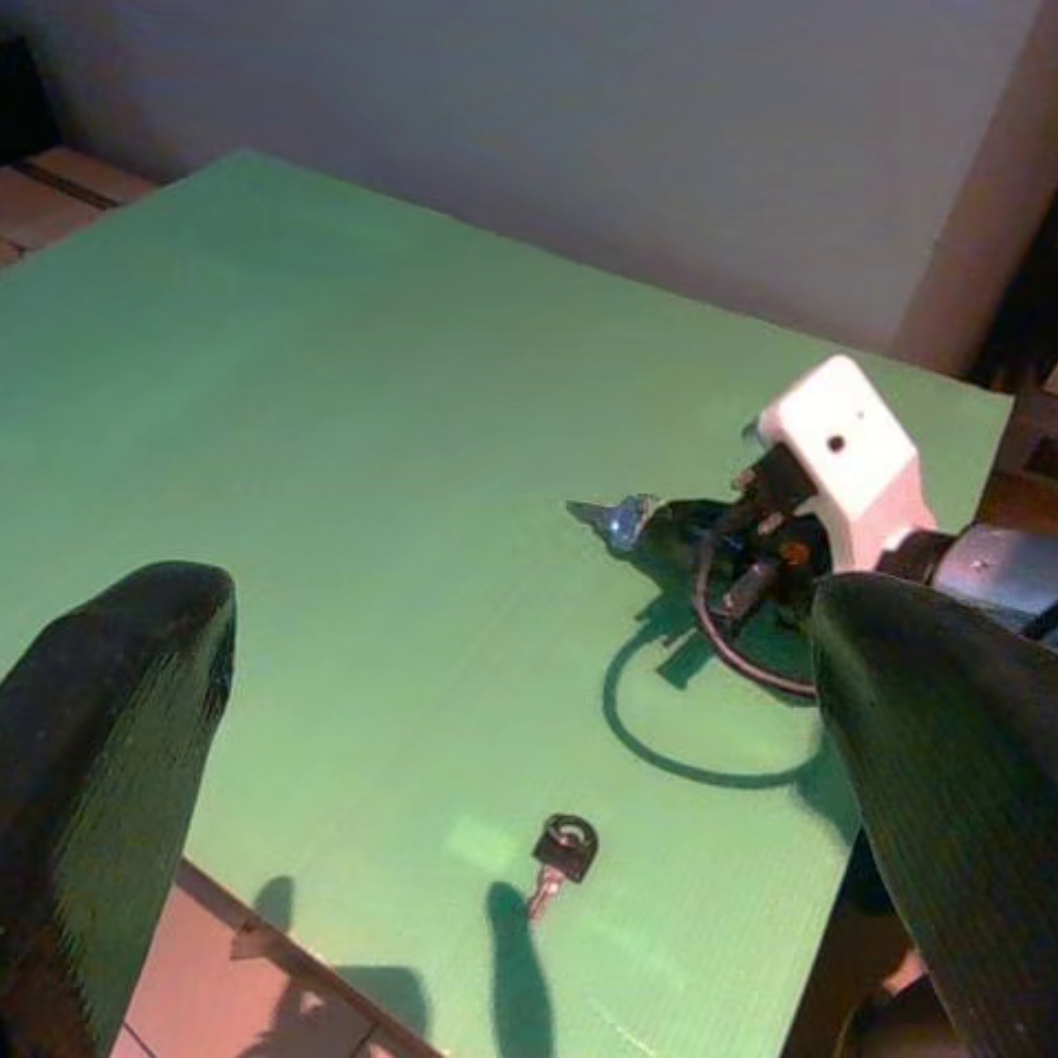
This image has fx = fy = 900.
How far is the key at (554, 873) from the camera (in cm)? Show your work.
True size ≈ 4.2 cm
Opposite edges: (533, 920), (580, 818)
Size in the image = √((580 − 533)² + (920 − 818)²) = 112 px
Depth = focal length × true size / size in the image = 900 × 4.2 / 112 = 33.8 cm
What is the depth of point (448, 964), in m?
0.312
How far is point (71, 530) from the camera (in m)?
0.446
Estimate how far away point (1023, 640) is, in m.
0.079
